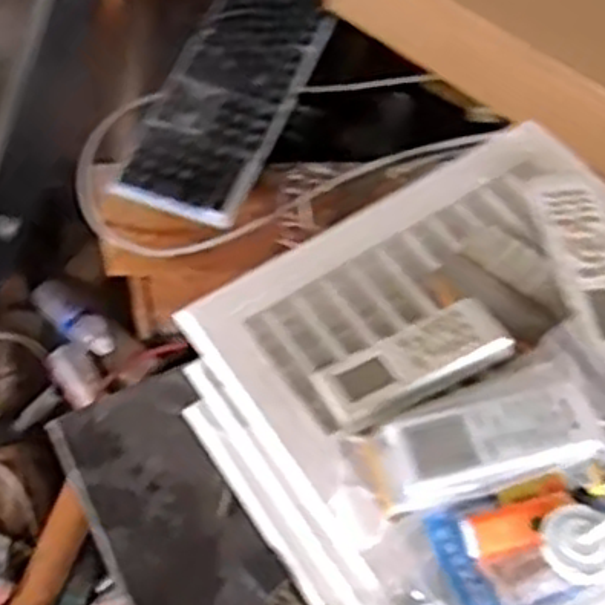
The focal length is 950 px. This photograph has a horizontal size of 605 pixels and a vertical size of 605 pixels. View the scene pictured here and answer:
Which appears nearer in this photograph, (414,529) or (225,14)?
(414,529)

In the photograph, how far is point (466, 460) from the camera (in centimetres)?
57.0

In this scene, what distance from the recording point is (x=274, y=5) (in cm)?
102.3

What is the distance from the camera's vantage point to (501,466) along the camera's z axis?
0.568m

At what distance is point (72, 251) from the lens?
1.815 meters

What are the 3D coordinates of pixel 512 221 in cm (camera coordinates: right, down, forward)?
(15.9, -6.2, 72.8)

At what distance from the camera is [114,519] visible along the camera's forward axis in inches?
27.87

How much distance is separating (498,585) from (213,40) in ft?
2.151

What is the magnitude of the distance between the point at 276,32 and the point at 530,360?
535 millimetres

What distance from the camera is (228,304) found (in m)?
0.669

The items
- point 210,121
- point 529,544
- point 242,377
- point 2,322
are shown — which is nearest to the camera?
point 529,544

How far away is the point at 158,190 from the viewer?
0.910 metres

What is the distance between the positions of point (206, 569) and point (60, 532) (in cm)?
81.2

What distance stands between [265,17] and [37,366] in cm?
85.0

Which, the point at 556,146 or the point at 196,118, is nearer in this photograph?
the point at 556,146

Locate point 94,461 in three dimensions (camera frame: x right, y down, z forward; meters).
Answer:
(-0.161, 0.123, 0.728)

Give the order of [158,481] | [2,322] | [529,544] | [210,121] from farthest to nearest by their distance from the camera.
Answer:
[2,322] > [210,121] > [158,481] > [529,544]

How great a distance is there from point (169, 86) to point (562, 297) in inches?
20.32

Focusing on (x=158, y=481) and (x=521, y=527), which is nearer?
(x=521, y=527)

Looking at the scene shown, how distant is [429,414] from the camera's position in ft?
1.938

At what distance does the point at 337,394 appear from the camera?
0.613 meters

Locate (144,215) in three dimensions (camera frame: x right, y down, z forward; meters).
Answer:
(-0.166, -0.092, 0.989)

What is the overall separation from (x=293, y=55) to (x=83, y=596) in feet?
2.885
